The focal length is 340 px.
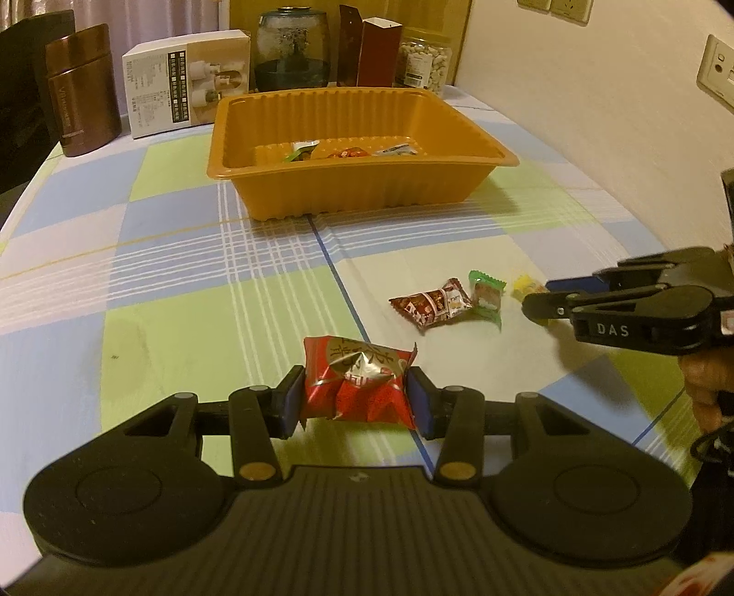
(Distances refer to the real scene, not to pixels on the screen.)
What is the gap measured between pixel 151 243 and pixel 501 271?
29.5cm

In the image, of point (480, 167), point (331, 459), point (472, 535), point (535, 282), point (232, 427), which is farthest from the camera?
point (480, 167)

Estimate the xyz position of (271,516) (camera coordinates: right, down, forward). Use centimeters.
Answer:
(-1.5, 3.8, 4.8)

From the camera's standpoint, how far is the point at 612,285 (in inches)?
7.76

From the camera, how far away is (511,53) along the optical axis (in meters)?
0.500

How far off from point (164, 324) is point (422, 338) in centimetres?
17.0

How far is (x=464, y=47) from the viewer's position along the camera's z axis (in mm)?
607

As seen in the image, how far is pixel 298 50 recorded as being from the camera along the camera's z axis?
411 mm

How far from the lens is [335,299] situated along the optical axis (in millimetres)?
233

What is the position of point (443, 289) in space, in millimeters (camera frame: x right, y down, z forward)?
(56, -2, 223)

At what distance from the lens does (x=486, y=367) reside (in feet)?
0.675

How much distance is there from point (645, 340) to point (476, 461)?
0.131 metres

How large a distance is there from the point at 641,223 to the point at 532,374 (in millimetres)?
385

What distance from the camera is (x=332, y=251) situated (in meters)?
0.264

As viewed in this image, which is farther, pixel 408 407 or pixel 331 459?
pixel 331 459

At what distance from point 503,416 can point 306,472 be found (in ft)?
0.195

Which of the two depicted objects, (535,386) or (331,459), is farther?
(535,386)

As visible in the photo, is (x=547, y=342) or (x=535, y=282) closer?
(x=547, y=342)

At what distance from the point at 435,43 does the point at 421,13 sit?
13.6 centimetres

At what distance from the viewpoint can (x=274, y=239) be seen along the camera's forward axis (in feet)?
0.878

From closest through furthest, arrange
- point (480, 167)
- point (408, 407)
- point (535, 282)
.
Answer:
1. point (408, 407)
2. point (535, 282)
3. point (480, 167)

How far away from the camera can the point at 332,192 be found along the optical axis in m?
0.267

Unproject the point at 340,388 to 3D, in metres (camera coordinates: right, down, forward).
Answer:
(-0.007, 0.039, 0.135)
